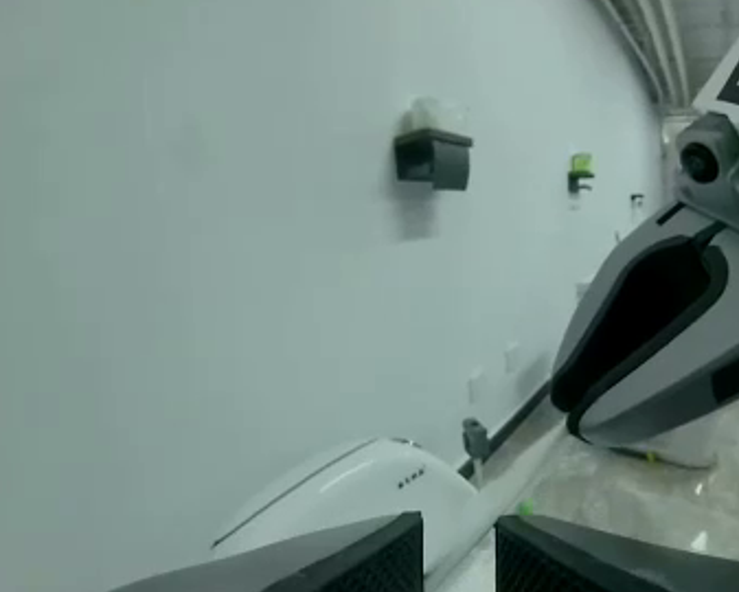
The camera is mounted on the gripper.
**Question:** Estimate the true distance between the dark box at pixel (435,158) and the spot at pixel (332,248). (in inches) A rough figure will do. Digits only.
**Answer:** 12

**Question:** Now determine: the dark box at pixel (435,158) or the spot at pixel (490,191), which is farther from the camera?
**Answer:** spot at pixel (490,191)

**Question:** which one is more distant the spot at pixel (435,178) or the spot at pixel (253,349)
**Answer:** spot at pixel (435,178)

**Question:** How far would I have to move to get from the spot at pixel (253,349) to the spot at pixel (536,316) in a straight line? (in inches) A rough figure will do. Digits only.
**Answer:** 45

